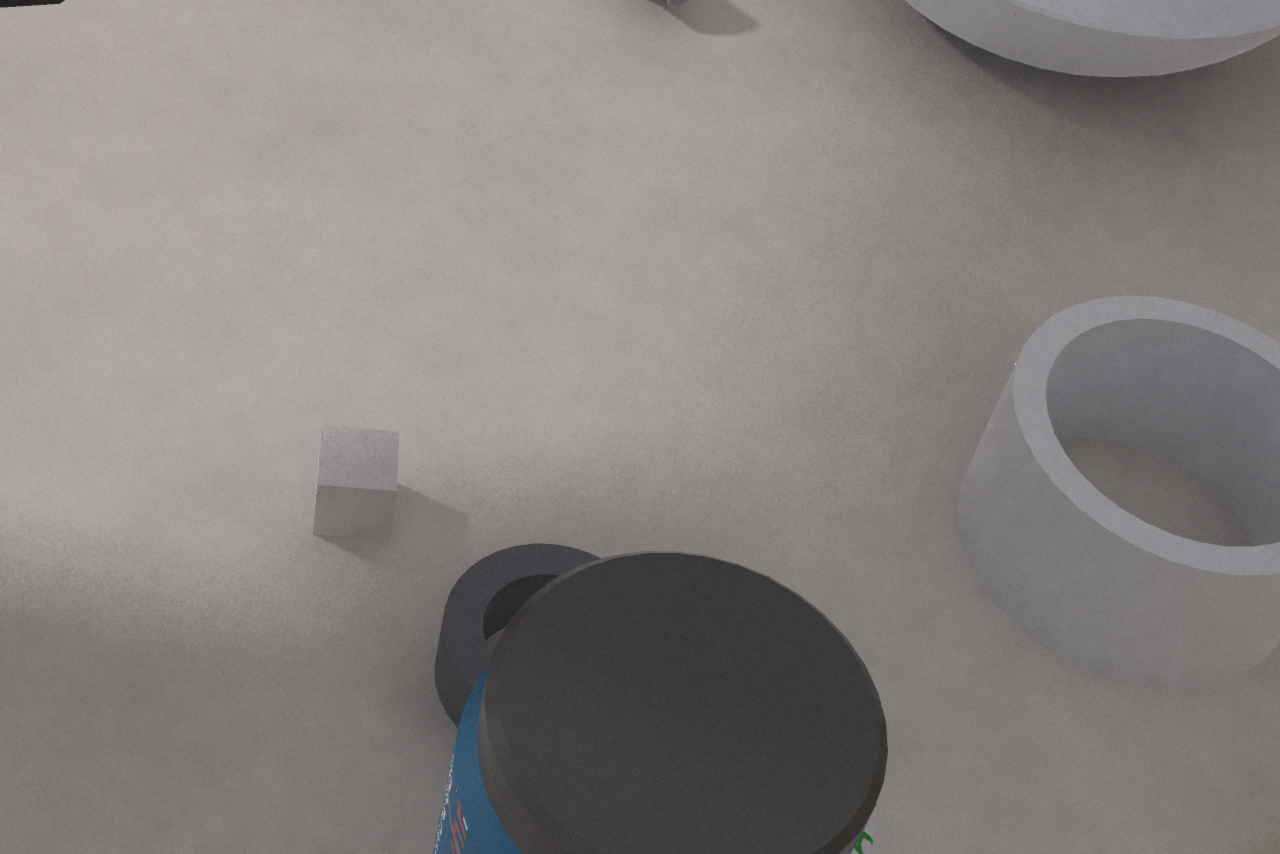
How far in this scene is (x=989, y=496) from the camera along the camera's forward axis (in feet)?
1.70

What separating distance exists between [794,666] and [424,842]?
0.14m

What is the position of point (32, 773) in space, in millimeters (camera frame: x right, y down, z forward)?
(-133, 76, 444)

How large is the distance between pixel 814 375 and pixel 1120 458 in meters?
0.09

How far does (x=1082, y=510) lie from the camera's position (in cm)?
48.6

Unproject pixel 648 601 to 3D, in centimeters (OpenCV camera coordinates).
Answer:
(0.1, 3.0, 34.5)

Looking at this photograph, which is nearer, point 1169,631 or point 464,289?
point 1169,631

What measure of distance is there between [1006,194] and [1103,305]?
0.356 ft

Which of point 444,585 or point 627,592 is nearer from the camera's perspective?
point 627,592

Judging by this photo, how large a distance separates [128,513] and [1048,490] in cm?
22.3

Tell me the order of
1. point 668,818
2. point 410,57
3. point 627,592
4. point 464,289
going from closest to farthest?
point 668,818
point 627,592
point 464,289
point 410,57

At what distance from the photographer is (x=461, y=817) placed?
1.103 feet

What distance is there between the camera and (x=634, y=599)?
1.132ft

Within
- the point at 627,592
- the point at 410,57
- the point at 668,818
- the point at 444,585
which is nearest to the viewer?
the point at 668,818

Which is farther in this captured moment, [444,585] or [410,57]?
[410,57]

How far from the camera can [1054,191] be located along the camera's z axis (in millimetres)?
642

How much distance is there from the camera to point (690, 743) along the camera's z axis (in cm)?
32.8

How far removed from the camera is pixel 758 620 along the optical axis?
347 mm

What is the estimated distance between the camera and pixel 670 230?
0.60m

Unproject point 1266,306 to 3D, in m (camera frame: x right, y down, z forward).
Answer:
(0.192, -0.037, 0.623)

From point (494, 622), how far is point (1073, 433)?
0.18 m

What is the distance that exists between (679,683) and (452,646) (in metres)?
0.14

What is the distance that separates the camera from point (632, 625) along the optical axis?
13.44 inches
